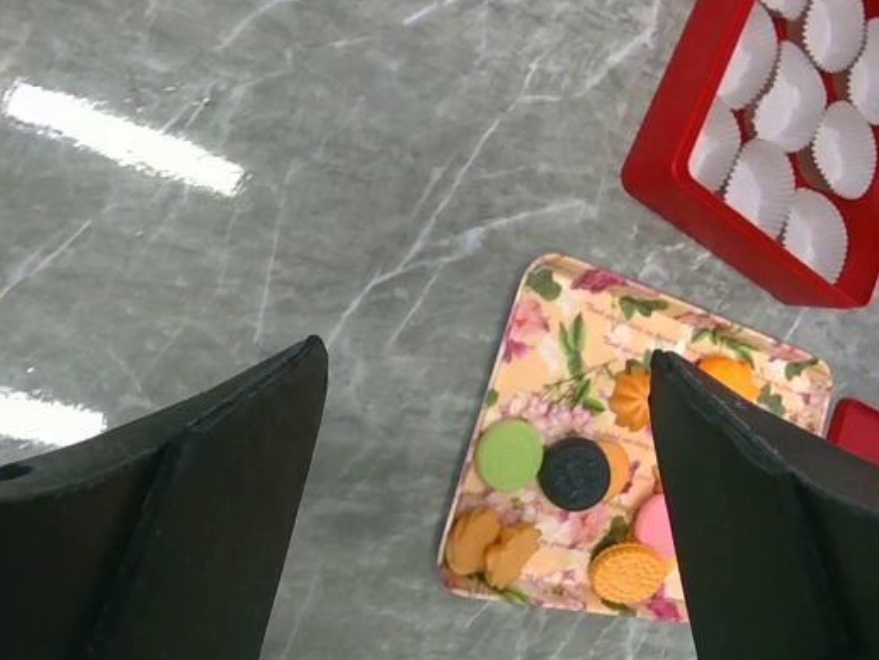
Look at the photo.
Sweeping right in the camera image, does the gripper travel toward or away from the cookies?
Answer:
toward
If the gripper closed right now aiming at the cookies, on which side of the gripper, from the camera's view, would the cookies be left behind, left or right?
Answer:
right
